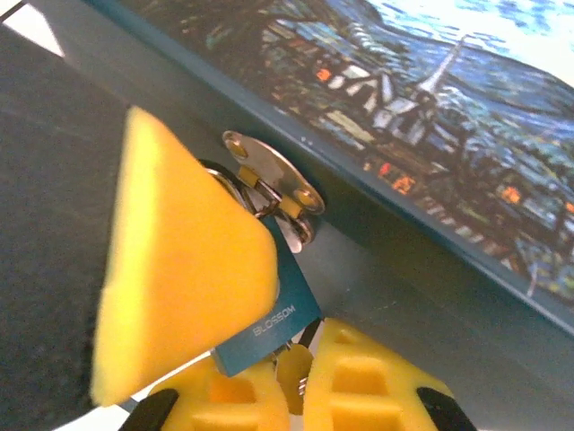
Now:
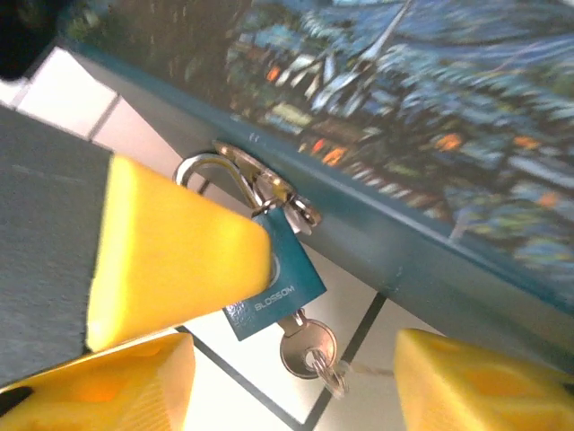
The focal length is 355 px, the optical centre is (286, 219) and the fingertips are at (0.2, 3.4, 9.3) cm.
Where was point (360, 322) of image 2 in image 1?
[312, 337]
